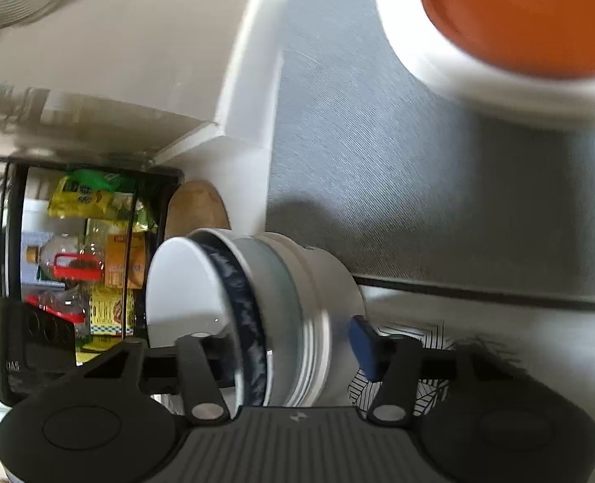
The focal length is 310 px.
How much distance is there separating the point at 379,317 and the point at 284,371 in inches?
2.78

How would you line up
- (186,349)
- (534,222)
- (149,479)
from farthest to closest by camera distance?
(534,222) > (186,349) > (149,479)

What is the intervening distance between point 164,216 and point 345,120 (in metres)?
0.41

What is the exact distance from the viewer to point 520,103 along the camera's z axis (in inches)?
3.67

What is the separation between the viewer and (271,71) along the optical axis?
282mm

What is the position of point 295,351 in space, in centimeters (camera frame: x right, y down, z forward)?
(-0.1, 4.8, 12.8)

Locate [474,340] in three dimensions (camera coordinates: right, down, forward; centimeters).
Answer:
(8.4, 4.7, 12.5)

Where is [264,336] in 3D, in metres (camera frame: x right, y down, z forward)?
(-0.013, 0.038, 0.119)

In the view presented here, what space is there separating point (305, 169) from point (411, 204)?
3.99 inches

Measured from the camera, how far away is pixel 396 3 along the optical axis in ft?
0.47

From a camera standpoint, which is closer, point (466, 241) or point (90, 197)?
point (466, 241)

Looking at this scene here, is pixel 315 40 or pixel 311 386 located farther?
pixel 315 40

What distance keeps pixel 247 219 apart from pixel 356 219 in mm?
144

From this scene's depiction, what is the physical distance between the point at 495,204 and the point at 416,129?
0.216 feet

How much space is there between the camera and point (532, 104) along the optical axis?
0.293ft

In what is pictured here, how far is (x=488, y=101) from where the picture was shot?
10.4cm

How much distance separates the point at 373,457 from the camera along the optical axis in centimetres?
4.3

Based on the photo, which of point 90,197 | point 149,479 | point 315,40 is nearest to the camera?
point 149,479

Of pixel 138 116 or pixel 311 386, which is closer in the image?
pixel 311 386

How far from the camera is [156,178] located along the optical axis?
50.1 centimetres

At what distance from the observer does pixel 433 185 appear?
0.498 feet

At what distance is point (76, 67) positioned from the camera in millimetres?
180

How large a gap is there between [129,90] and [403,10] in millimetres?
224
